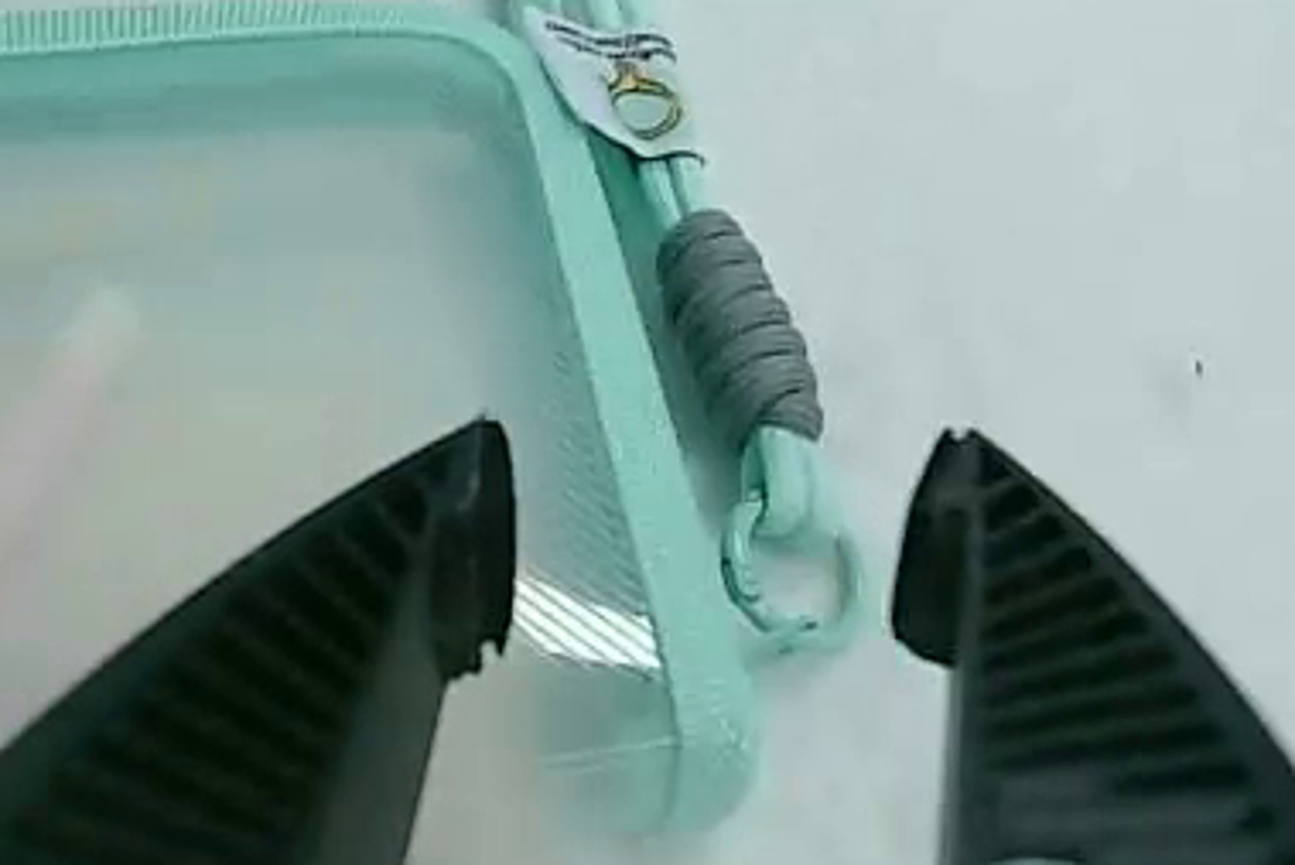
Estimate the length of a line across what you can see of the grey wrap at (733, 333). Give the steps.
True size ≈ 1.5 cm
Edges: (689, 354), (789, 309)
Size in the image = sqrt((789 - 689)^2 + (354 - 309)^2) = 110 px
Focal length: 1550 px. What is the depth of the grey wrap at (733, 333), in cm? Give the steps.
Distance from the camera = focal length * true size / size in the image = 1550 * 1.5 / 110 = 21.1 cm
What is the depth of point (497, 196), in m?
0.241
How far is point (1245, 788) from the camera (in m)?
0.089
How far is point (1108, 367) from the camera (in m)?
0.224
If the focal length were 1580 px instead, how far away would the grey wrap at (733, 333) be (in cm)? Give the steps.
Distance from the camera = focal length * true size / size in the image = 1580 * 1.5 / 110 = 21.5 cm
